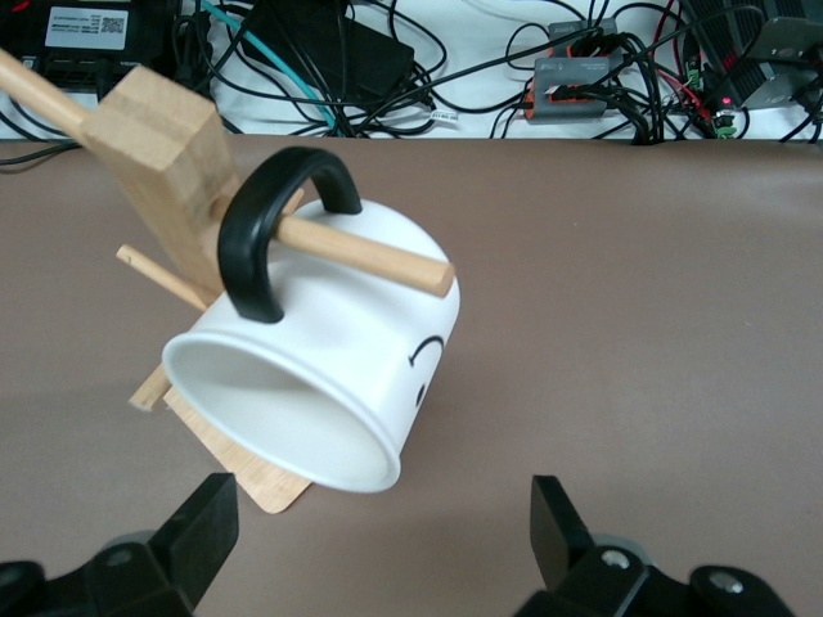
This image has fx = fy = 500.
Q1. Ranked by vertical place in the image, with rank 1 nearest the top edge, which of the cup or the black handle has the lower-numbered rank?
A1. the black handle

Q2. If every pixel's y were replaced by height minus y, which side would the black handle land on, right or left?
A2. left

